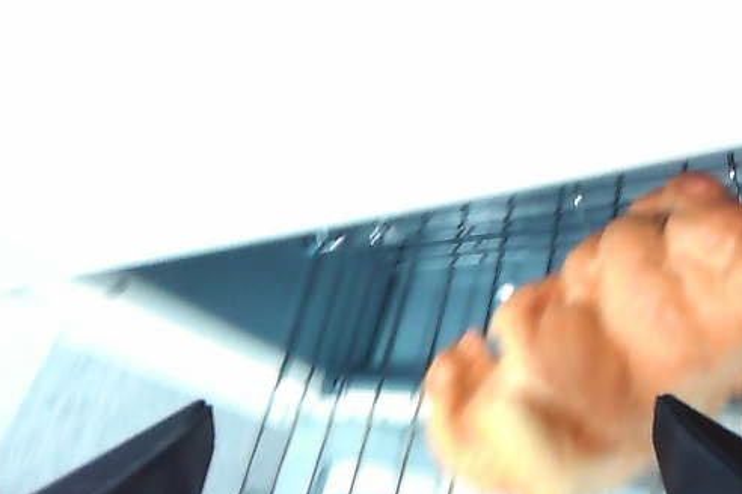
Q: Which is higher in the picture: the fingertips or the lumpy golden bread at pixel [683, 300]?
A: the lumpy golden bread at pixel [683, 300]
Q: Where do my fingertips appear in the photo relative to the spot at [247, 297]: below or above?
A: below
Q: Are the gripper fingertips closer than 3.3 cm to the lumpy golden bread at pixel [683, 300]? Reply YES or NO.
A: NO
